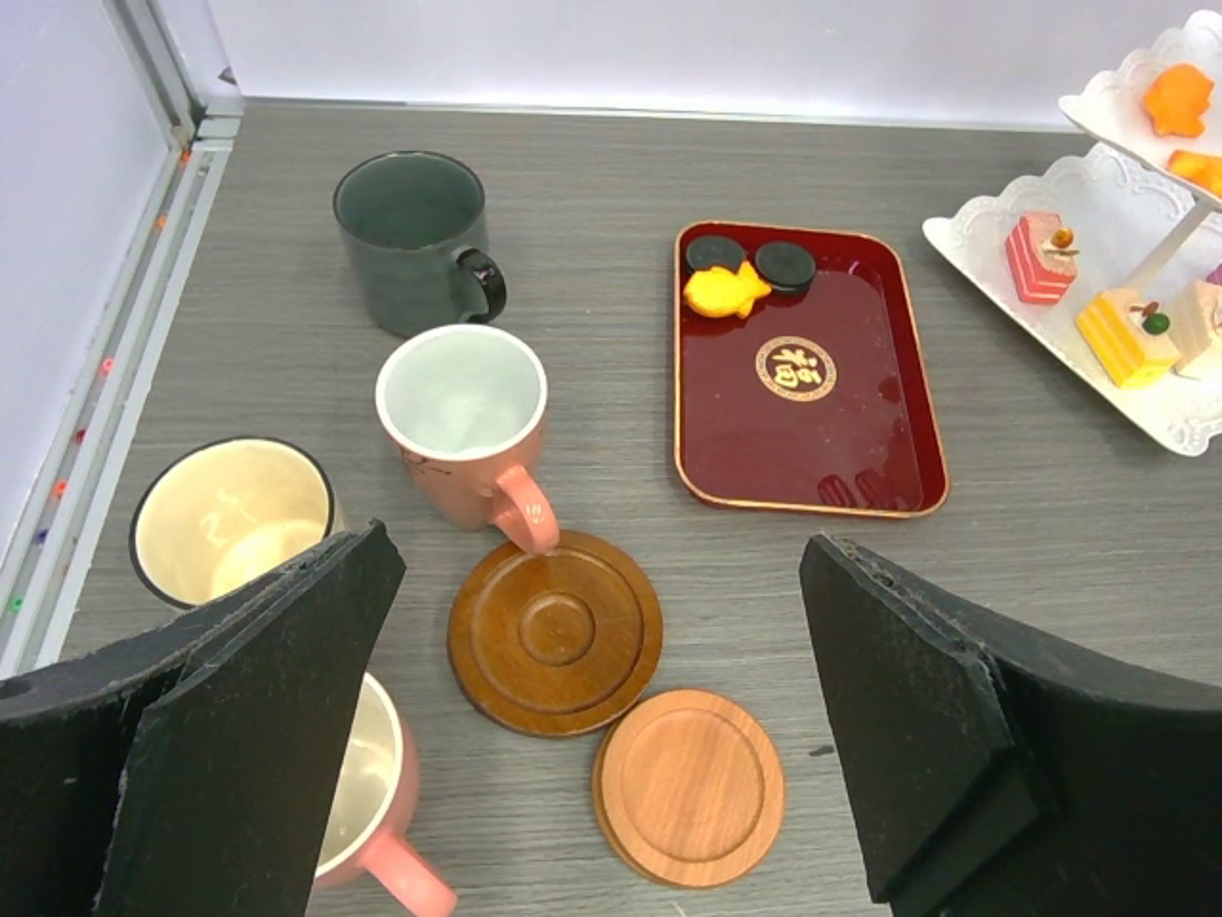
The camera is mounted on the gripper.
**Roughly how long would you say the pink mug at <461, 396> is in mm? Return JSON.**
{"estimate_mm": 111}

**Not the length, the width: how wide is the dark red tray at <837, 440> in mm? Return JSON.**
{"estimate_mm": 166}

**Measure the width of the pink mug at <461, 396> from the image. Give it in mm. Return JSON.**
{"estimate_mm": 66}

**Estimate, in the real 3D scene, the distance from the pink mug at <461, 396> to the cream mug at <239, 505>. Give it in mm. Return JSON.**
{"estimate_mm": 125}

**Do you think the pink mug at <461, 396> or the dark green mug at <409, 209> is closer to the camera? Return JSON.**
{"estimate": "pink mug"}

